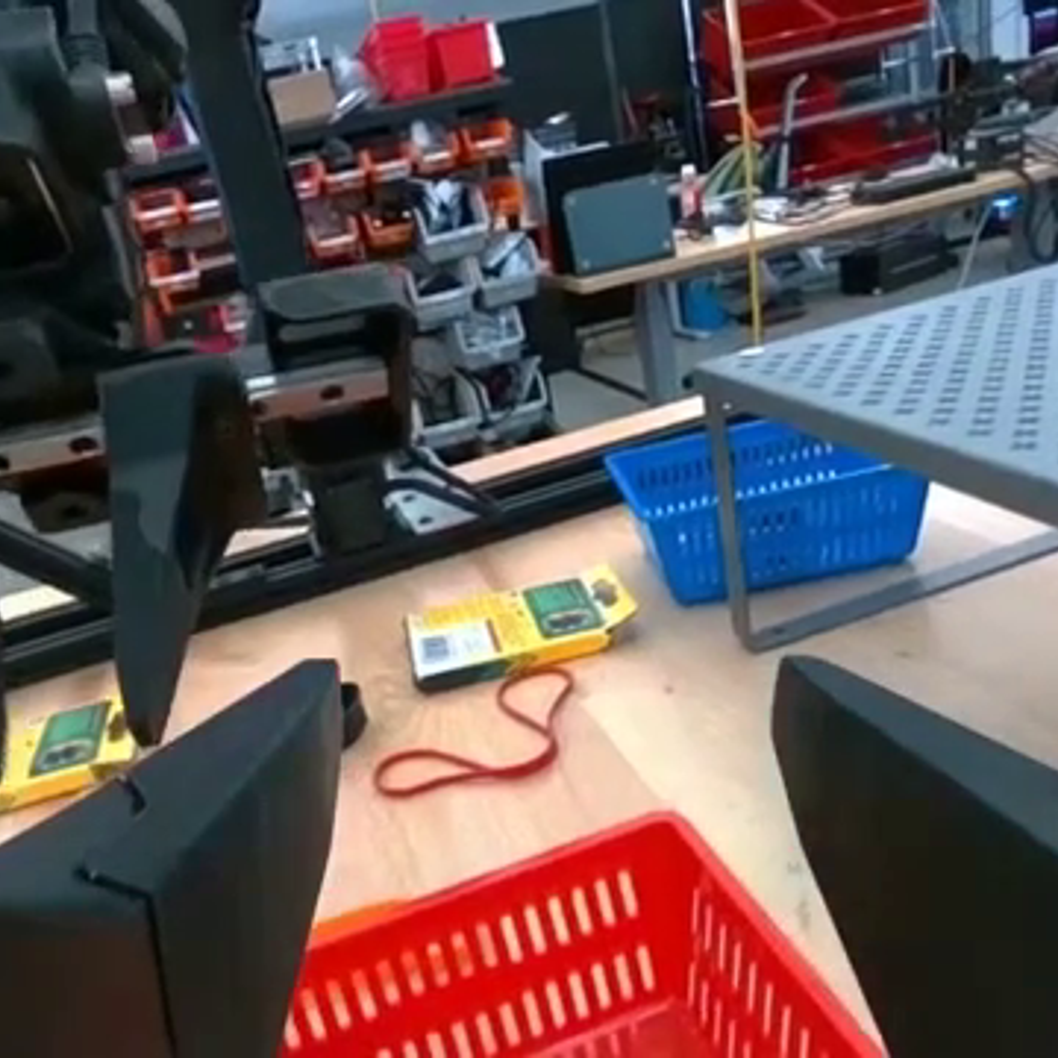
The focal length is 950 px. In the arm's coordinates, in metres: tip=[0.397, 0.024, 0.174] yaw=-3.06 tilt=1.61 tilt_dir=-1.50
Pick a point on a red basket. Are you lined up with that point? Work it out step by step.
Red basket: at (606, 950)
Spot straight below the gripper: below the picture
Error right in the picture ≈ -0.006 m
Error up in the picture ≈ 0.121 m
Picture right, in the arm's axes = (cos(yaw), sin(yaw)) = (cos(-3.06), sin(-3.06)) = (-0.997, -0.082)
Picture up, in the arm's axes = (-sin(yaw), cos(yaw)) = (0.082, -0.997)
Move = error right · picture right + error up · picture up = -0.006 · (-0.997, -0.082) + 0.121 · (0.082, -0.997) = (0.016, -0.120) m
Target = tip + move = (0.397, 0.024) + (0.016, -0.120) = (0.413, -0.096) m
Length of the move = √(0.016² + (-0.120)²) = 0.121 m
Lined up (within 0.02 m)? 0.121 ≥ 0.02, so no
